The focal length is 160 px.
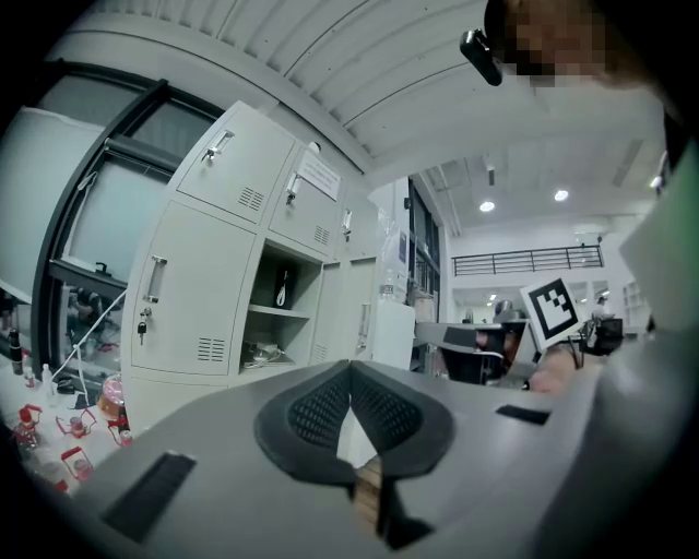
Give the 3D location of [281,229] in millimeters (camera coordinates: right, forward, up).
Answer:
(-226, 517, 167)

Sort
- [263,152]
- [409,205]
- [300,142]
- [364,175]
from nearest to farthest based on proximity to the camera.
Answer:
[263,152] → [300,142] → [364,175] → [409,205]

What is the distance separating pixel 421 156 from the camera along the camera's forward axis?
1.266m

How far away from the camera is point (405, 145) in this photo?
4.464 feet

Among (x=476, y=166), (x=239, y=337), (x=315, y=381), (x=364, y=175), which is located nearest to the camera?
(x=315, y=381)

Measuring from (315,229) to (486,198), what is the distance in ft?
20.368

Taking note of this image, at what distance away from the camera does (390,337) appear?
3.122 feet

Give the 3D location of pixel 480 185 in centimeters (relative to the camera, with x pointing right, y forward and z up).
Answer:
(389.6, 373.2, 281.2)

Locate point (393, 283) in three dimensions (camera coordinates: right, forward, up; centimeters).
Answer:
(30.4, 109.1, -2.6)

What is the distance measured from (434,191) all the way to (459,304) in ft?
13.646

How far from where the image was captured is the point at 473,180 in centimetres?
369.7

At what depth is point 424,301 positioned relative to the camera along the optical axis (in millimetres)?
2649

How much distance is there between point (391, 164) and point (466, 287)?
5476 millimetres

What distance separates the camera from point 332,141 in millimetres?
1330

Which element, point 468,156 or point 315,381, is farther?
point 468,156

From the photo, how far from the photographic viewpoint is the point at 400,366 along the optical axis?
1.026 meters

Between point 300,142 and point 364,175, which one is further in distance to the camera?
point 364,175

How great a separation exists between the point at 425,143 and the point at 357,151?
68.0cm

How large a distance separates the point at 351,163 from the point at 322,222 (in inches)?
54.01

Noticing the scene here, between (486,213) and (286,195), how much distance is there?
6878 millimetres

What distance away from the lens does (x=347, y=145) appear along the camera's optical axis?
1.370 m

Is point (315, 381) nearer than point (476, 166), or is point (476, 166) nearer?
point (315, 381)

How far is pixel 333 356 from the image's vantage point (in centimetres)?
50.6
